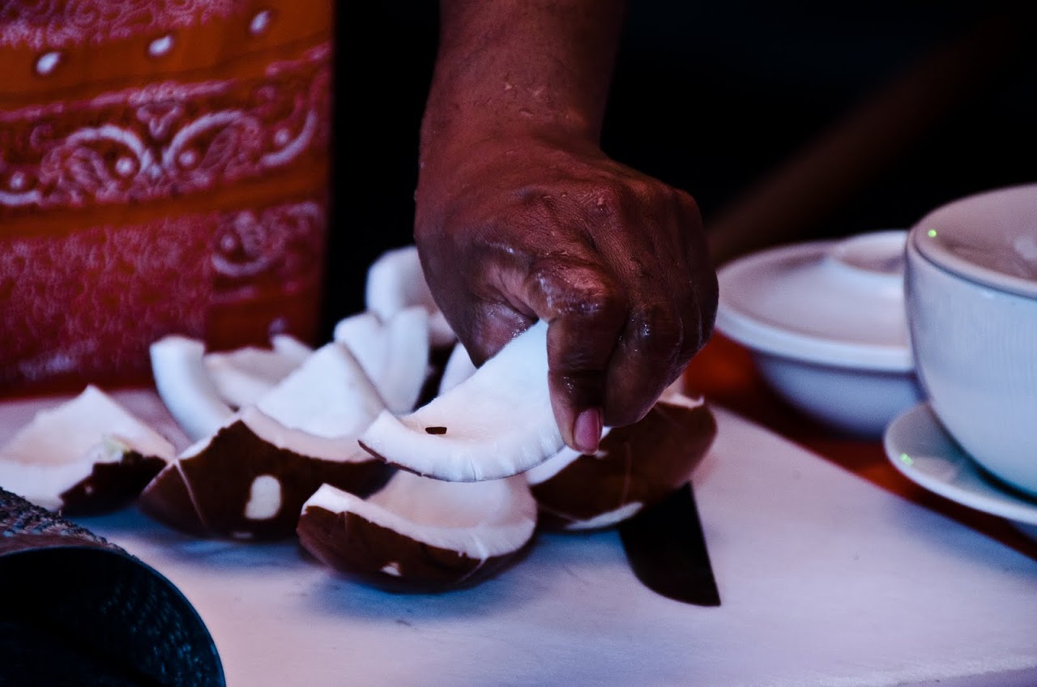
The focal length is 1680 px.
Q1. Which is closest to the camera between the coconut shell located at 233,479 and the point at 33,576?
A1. The point at 33,576.

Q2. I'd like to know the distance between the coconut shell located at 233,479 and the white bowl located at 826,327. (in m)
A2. Around 0.273 meters.

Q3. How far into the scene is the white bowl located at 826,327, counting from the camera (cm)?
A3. Around 72.0 centimeters.

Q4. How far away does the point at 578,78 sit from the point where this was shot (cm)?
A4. Around 61.9 centimeters.

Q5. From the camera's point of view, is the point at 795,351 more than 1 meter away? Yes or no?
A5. No.

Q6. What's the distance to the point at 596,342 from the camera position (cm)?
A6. Around 50.2 centimeters.

